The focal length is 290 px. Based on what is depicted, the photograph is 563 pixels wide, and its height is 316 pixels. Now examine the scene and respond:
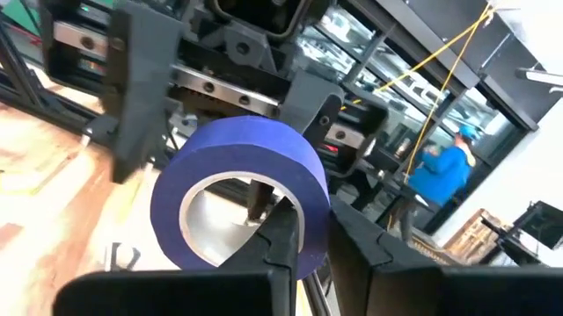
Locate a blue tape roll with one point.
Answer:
(242, 189)

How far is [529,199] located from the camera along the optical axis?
3874 millimetres

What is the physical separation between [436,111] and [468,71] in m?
0.609

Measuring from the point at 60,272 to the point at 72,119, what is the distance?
29.0cm

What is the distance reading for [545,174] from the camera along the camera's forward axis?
3.821 metres

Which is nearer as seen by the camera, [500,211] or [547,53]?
[547,53]

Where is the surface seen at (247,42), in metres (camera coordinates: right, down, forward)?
(-0.021, -0.063, 0.154)

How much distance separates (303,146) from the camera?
0.323 feet

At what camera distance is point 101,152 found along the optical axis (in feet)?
1.542

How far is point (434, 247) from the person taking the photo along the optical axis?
4459 mm

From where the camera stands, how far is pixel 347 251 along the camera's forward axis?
7.5 cm

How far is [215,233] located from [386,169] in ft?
9.305

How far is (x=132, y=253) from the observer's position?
1.130 ft

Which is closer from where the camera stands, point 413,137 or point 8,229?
point 8,229

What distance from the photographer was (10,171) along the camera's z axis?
13.39 inches

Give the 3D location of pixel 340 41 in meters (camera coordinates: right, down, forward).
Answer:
(0.678, -1.447, 3.522)

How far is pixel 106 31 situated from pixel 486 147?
5.161m

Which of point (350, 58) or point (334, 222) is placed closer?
point (334, 222)
